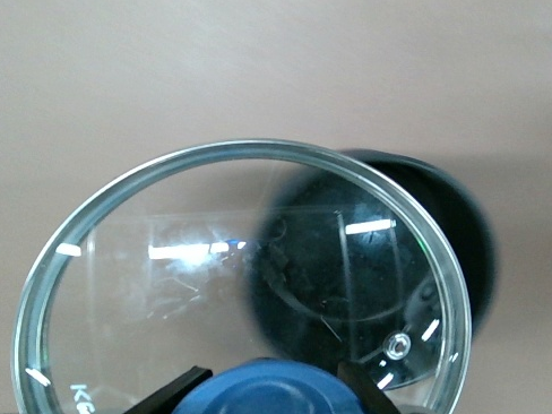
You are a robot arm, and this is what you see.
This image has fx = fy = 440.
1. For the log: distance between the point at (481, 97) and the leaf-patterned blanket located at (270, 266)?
Not visible
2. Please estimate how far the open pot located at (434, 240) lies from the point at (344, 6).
21.9 cm
